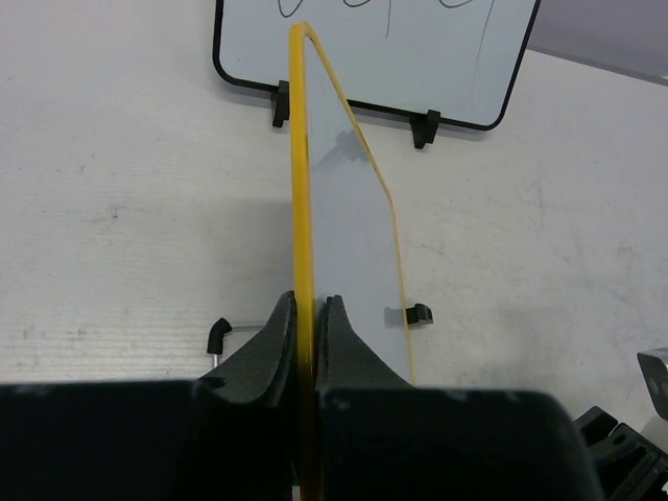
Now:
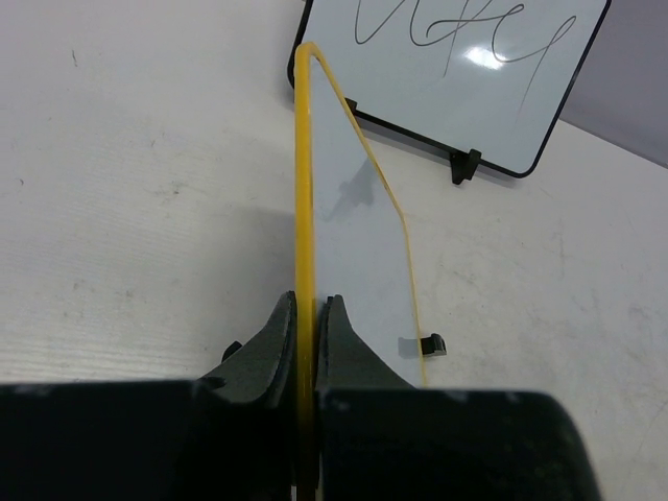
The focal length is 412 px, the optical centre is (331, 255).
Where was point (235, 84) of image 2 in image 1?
[162, 82]
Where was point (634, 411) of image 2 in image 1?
[622, 356]
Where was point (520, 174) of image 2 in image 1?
[487, 126]
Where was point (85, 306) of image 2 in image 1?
[36, 352]
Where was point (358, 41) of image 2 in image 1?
[284, 14]
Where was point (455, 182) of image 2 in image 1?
[418, 146]
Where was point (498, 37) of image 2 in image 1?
out of view
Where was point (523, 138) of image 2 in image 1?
[485, 87]
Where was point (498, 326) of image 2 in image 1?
[474, 294]
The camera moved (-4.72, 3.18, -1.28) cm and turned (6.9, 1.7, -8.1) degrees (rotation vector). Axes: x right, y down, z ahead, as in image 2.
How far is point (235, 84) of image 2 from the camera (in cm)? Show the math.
Same point in image 1: (162, 82)
Lens distortion: small
With the camera's turn undone = (162, 82) rotated by (-6.9, -1.7, 8.1) degrees = (177, 114)
Parallax in x = 177 − 235 = -58 px
Pixels from centre = 177 − 331 = -154 px
Depth = (focal length × move right − pixels from centre × move ahead) ÷ parallax = (412 × (-4.72) − (-154) × (-1.28)) ÷ (-58) = (-1944.64 − 197.12) ÷ (-58) = -2141.76 ÷ (-58) = 36.9 cm
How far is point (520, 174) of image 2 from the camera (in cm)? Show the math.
Same point in image 1: (487, 126)
Lens distortion: small
With the camera's turn undone = (487, 126) rotated by (-6.9, -1.7, 8.1) degrees = (482, 201)
Parallax in x = 482 − 520 = -38 px
Pixels from centre = 482 − 331 = 151 px
Depth = (focal length × move right − pixels from centre × move ahead) ÷ parallax = (412 × (-4.72) − 151 × (-1.28)) ÷ (-38) = (-1944.64 − (-193.28)) ÷ (-38) = -1751.36 ÷ (-38) = 46.1 cm
